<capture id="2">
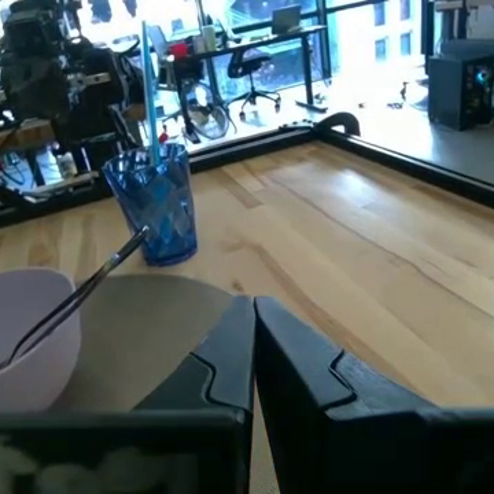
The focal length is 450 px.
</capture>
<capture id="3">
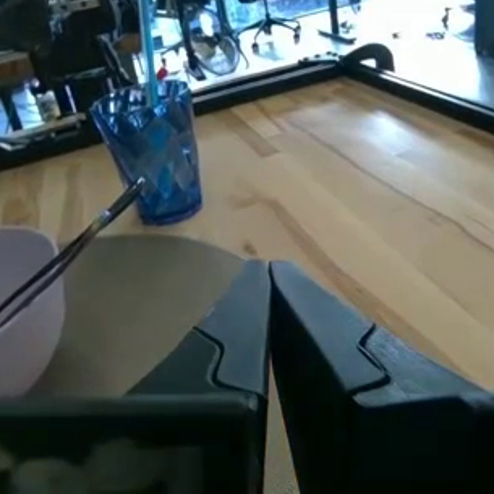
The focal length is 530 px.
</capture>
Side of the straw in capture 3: left.
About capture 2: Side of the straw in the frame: left.
